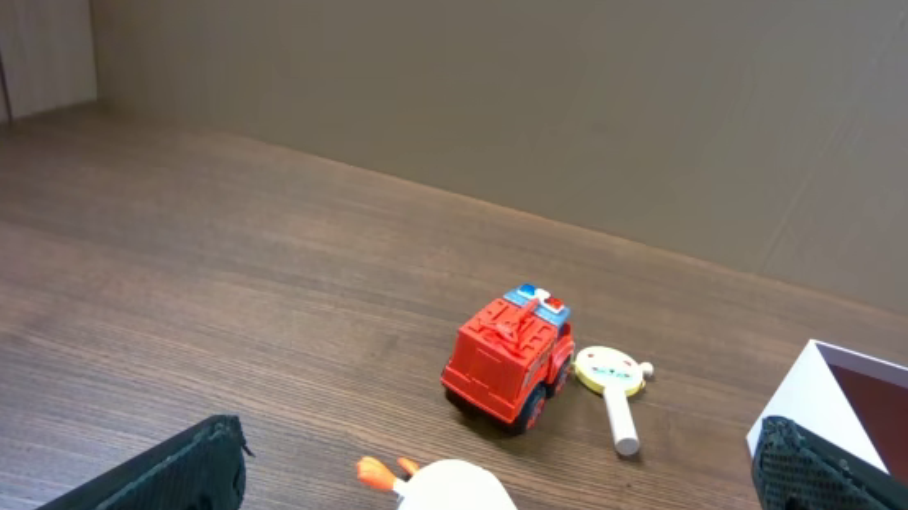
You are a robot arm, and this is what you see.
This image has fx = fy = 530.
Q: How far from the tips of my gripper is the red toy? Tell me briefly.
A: Around 20.5cm to the red toy.
